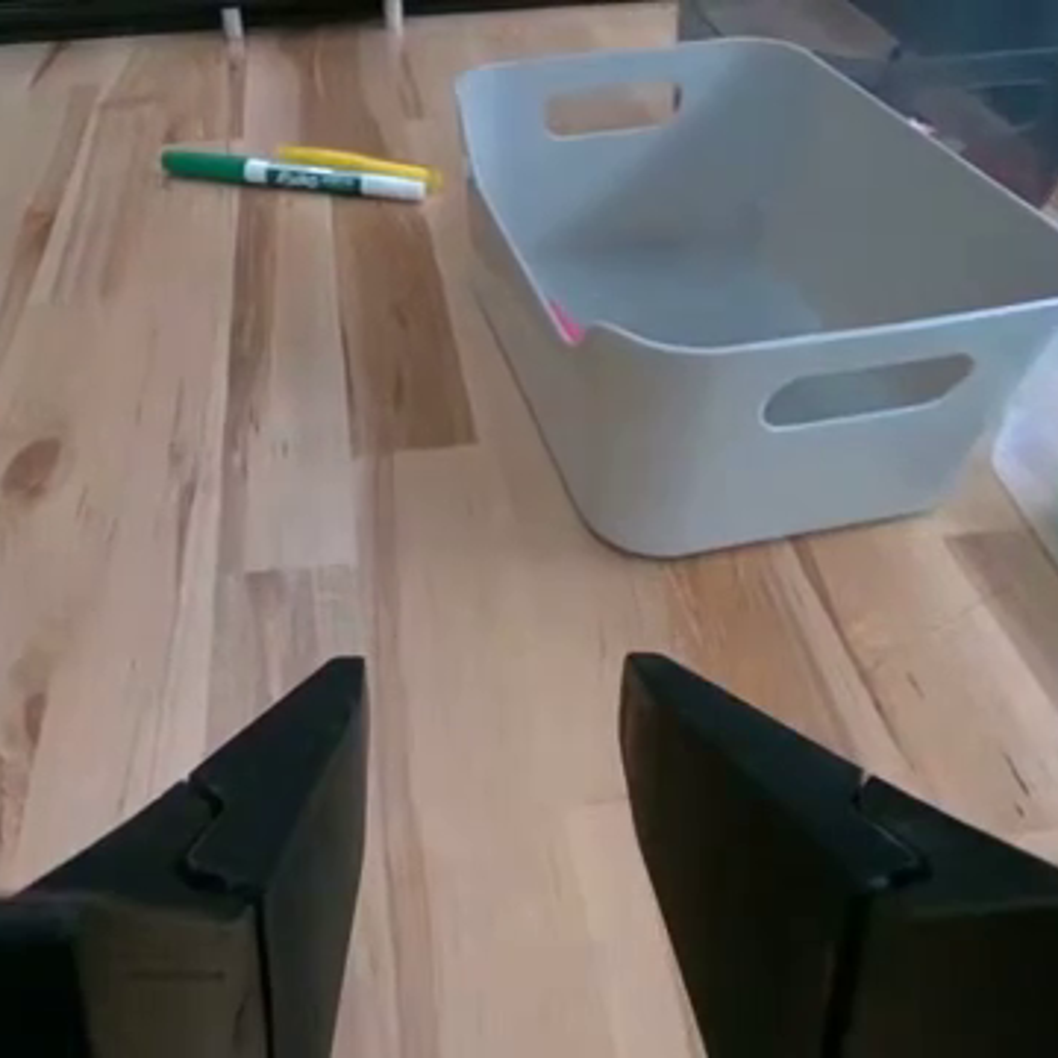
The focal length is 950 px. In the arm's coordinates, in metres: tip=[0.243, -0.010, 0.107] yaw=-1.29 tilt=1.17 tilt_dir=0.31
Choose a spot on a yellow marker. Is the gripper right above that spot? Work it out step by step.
Yellow marker: at (315, 157)
Going straight down, the gripper lands at: (503, 1054)
Gap right in the image ≈ -0.067 m
Gap up in the image ≈ 0.400 m
Image right, in the arm's axes = (cos(yaw), sin(yaw)) = (cos(-1.29), sin(-1.29)) = (0.277, -0.961)
Image up, in the arm's axes = (-sin(yaw), cos(yaw)) = (0.961, 0.277)
Move = gap right × image right + gap up × image up = -0.067 × (0.277, -0.961) + 0.400 × (0.961, 0.277) = (0.366, 0.175) m
Target = tip + move = (0.243, -0.010) + (0.366, 0.175) = (0.609, 0.165) m
Length of the move = √(0.366² + 0.175²) = 0.406 m
Lined up (within 0.02 m)? 0.406 ≥ 0.02, so no
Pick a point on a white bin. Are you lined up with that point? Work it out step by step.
White bin: at (812, 289)
Going straight down, the gripper lands at: (503, 1054)
Gap right in the image ≈ 0.138 m
Gap up in the image ≈ 0.267 m
Image right, in the arm's axes = (cos(yaw), sin(yaw)) = (cos(-1.29), sin(-1.29)) = (0.277, -0.961)
Image up, in the arm's axes = (-sin(yaw), cos(yaw)) = (0.961, 0.277)
Move = gap right × image right + gap up × image up = 0.138 × (0.277, -0.961) + 0.267 × (0.961, 0.277) = (0.295, -0.059) m
Target = tip + move = (0.243, -0.010) + (0.295, -0.059) = (0.538, -0.069) m
Length of the move = √(0.295² + (-0.059)²) = 0.301 m
Lined up (within 0.02 m)? 0.301 ≥ 0.02, so no
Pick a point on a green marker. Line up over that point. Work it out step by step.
Green marker: at (192, 163)
Going straight down, the gripper lands at: (503, 1054)
Gap right in the image ≈ -0.130 m
Gap up in the image ≈ 0.407 m
Image right, in the arm's axes = (cos(yaw), sin(yaw)) = (cos(-1.29), sin(-1.29)) = (0.277, -0.961)
Image up, in the arm's axes = (-sin(yaw), cos(yaw)) = (0.961, 0.277)
Move = gap right × image right + gap up × image up = -0.130 × (0.277, -0.961) + 0.407 × (0.961, 0.277) = (0.355, 0.238) m
Target = tip + move = (0.243, -0.010) + (0.355, 0.238) = (0.598, 0.228) m
Length of the move = √(0.355² + 0.238²) = 0.427 m
Already lined up (within 0.02 m)? 0.427 ≥ 0.02, so no
